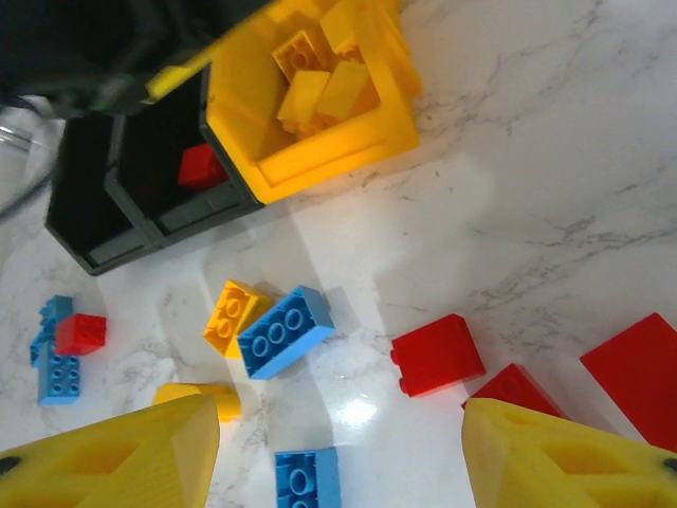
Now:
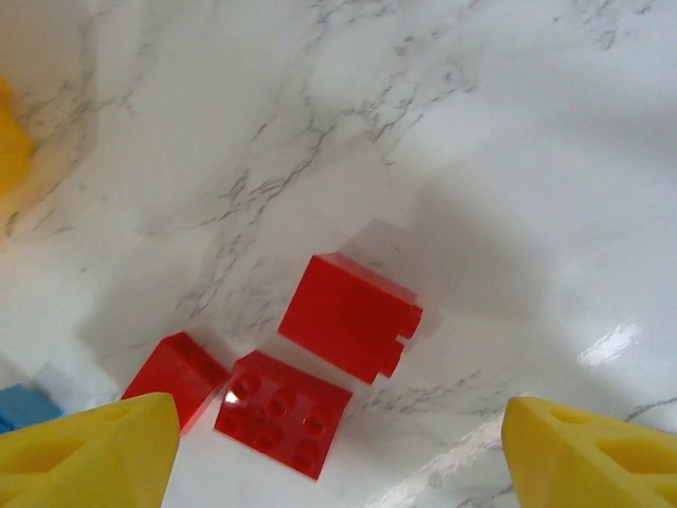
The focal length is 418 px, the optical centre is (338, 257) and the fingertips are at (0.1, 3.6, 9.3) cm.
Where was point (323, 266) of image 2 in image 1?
[662, 326]
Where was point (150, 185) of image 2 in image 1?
[496, 194]
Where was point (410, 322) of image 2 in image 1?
out of view
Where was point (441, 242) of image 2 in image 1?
out of view
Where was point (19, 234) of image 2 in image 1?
[370, 188]
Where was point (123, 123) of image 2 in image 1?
[498, 139]
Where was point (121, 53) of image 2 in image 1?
[524, 87]
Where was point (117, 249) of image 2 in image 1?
[441, 230]
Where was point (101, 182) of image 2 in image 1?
[454, 176]
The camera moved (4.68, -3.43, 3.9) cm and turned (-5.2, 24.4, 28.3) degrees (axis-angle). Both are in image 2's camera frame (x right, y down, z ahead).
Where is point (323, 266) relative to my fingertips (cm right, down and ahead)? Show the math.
Same point in image 1: (662, 326)
Lens distortion: small
Corrected for the turn = (662, 326) rotated by (5.2, -24.4, -28.3) degrees = (430, 186)
Disparity in x = 430 - 323 = 107 px
Pixels from centre = 430 - 338 = 92 px
Depth = (focal length * move right - pixels from centre * move ahead) / disparity = (418 * 4.68 - 92 * 3.9) / 107 = (1956.24 - 358.8) / 107 = 1597.44 / 107 = 14.9 cm
Right of the camera = (x - centre x) * depth / focal length = (323 - 338) * 14.9 / 418 = -0.5 cm
Down from the camera = (y - centre y) * depth / focal length = (266 - 257) * 14.9 / 418 = 0.3 cm
From the fingertips = (right, down, depth) - fingertips = (-0.5, 0.3, 14.9) - (0.1, 3.6, 9.3) = (-0.6, -3.3, 5.6) cm
Between the fingers? no
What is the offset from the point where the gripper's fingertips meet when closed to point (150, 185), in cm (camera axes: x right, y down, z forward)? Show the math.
Same point in image 1: (496, 194)
Lens distortion: small
Corrected for the turn = (496, 194) rotated by (5.2, -24.4, -28.3) degrees = (263, 136)
Disparity in x = 263 - 150 = 113 px
Pixels from centre = 263 - 338 = -75 px
Depth = (focal length * move right - pixels from centre * move ahead) / disparity = (418 * 4.68 - (-75) * 3.9) / 113 = (1956.24 - (-292.5)) / 113 = 2248.74 / 113 = 19.9 cm
Right of the camera = (x - centre x) * depth / focal length = (150 - 338) * 19.9 / 418 = -9.0 cm
Down from the camera = (y - centre y) * depth / focal length = (185 - 257) * 19.9 / 418 = -3.4 cm
From the fingertips = (right, down, depth) - fingertips = (-9.0, -3.4, 19.9) - (0.1, 3.6, 9.3) = (-9.1, -7.0, 10.6) cm
Between the fingers? no
